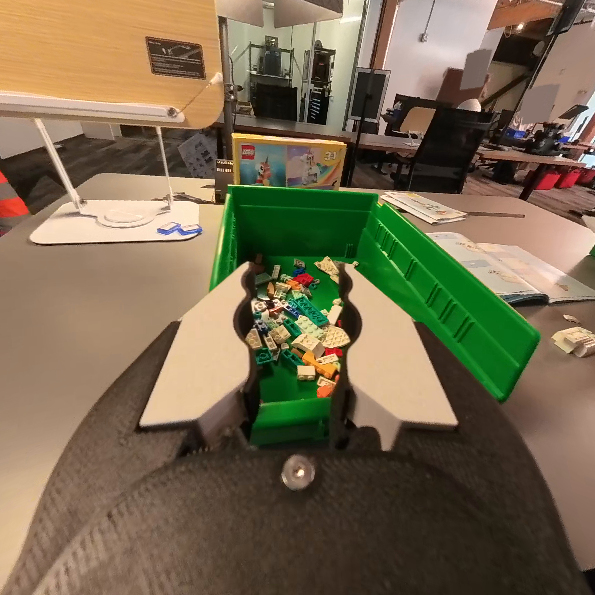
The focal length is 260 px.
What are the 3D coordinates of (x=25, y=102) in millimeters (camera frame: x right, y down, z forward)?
(-317, -229, 309)

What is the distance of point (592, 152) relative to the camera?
4347 mm

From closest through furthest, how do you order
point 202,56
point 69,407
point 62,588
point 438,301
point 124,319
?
point 62,588
point 69,407
point 438,301
point 124,319
point 202,56

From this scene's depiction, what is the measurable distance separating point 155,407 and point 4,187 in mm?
1526

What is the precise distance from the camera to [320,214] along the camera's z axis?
1.251 feet

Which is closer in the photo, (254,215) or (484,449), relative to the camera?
(484,449)

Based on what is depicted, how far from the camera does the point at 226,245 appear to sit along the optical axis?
24.4cm

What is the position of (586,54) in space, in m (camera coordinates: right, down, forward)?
(5.323, -4.475, 4.670)

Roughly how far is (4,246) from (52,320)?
197 millimetres

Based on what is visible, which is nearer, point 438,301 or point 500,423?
point 500,423

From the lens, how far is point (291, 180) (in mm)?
460

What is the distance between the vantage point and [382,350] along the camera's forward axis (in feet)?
0.27

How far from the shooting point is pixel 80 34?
12.47 inches

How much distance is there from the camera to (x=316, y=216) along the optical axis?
0.38 meters

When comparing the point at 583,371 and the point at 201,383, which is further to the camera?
the point at 583,371

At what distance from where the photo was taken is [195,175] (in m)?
2.31

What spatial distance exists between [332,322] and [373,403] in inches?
8.92

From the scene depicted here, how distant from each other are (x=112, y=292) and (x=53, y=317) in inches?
2.20

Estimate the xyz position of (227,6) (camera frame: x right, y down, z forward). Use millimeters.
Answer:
(-146, -618, 548)

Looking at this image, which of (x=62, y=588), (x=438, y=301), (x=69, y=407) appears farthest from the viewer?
(x=438, y=301)

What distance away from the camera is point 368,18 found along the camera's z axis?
185.80 inches

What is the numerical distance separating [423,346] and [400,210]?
2.118 feet

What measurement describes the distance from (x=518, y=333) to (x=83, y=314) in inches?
15.35
